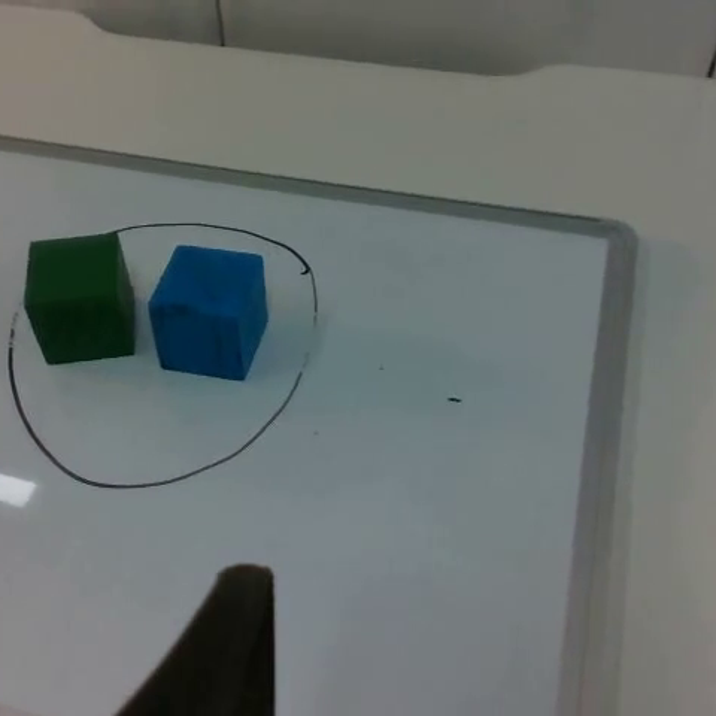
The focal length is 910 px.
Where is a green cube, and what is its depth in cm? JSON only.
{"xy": [79, 297], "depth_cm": 47.6}
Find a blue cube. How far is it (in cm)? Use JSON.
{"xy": [209, 302], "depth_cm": 46.7}
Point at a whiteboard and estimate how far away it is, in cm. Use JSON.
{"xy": [418, 495], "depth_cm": 44.7}
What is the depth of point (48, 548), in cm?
43.5
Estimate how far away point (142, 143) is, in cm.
65.9
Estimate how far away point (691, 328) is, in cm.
52.2
